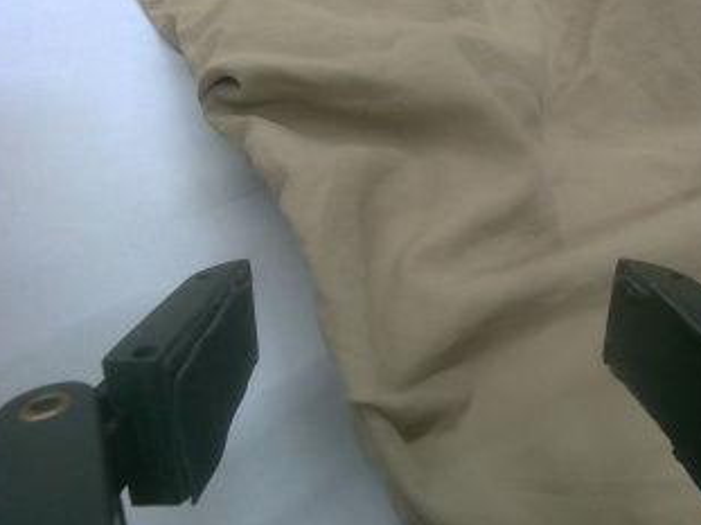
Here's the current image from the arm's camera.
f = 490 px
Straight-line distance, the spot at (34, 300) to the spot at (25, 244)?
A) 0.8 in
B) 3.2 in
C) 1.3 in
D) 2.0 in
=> A) 0.8 in
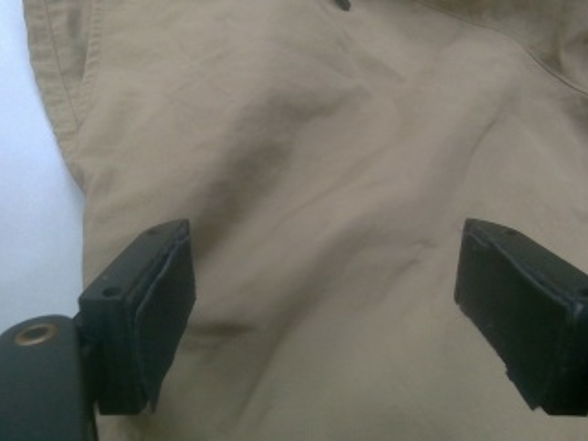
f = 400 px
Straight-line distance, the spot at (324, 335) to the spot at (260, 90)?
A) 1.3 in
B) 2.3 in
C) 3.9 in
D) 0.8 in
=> C) 3.9 in
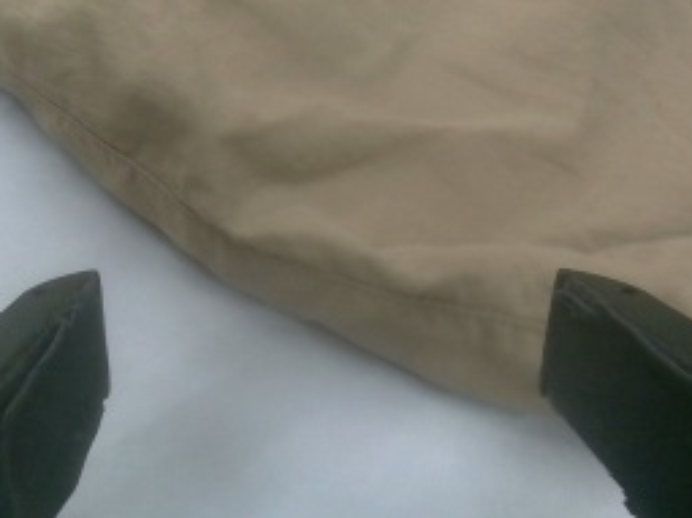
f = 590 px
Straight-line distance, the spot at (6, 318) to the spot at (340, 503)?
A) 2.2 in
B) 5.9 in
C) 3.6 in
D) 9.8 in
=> C) 3.6 in
